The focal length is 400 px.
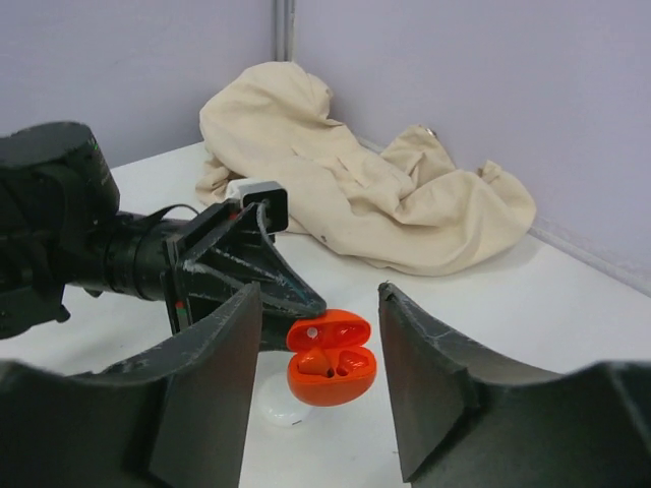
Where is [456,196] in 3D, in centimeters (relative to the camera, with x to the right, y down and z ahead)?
(16.7, -6.2, 50.5)

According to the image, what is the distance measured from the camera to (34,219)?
0.786ft

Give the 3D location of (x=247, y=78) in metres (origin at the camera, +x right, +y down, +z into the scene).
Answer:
(-0.138, -0.296, 0.702)

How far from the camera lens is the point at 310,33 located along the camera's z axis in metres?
0.742

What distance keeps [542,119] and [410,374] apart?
52.3cm

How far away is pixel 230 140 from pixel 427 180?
1.024 feet

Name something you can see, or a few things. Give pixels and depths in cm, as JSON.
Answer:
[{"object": "beige cloth", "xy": [356, 193], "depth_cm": 56.8}, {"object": "table", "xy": [570, 306], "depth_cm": 47.5}, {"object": "white disc", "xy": [281, 407], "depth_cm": 33.8}]

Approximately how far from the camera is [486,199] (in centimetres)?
48.6

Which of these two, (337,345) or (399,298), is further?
(337,345)

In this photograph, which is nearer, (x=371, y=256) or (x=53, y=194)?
(x=53, y=194)

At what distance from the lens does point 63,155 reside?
0.753 feet

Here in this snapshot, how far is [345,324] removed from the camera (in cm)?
21.6

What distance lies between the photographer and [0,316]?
0.840ft

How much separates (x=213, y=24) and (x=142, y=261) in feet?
1.934

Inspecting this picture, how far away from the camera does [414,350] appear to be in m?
0.092

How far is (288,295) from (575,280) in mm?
450

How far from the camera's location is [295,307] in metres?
0.216

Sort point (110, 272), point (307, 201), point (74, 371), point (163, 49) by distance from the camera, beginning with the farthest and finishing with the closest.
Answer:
1. point (163, 49)
2. point (307, 201)
3. point (74, 371)
4. point (110, 272)
